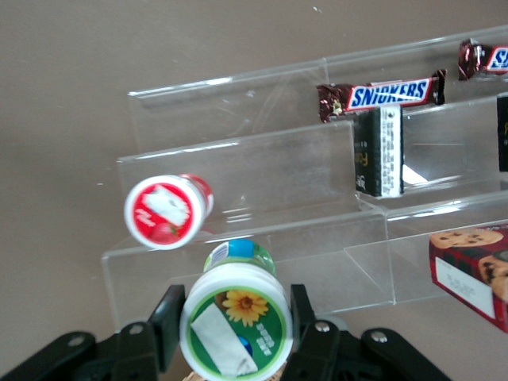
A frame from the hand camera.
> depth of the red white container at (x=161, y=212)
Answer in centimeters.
About 21.9 centimeters from the camera.
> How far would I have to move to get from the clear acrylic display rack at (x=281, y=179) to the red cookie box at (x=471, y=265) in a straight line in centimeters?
That's roughly 17.2 centimeters.
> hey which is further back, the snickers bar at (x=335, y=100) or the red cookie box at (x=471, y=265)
I think the snickers bar.
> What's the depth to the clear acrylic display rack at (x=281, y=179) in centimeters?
About 30.9 centimeters.
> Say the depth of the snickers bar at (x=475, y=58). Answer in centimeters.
33.9 centimeters, roughly.
